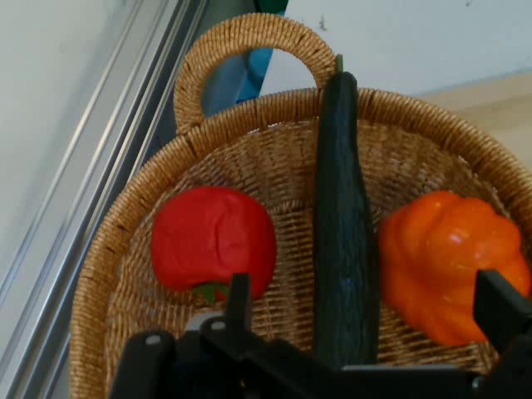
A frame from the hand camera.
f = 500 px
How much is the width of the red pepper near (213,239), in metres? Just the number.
0.074
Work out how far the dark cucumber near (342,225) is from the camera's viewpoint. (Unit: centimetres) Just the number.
26.4
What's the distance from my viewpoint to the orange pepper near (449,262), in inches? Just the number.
9.5
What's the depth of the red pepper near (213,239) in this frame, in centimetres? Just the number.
28.2
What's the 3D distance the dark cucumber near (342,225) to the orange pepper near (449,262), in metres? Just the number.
0.055
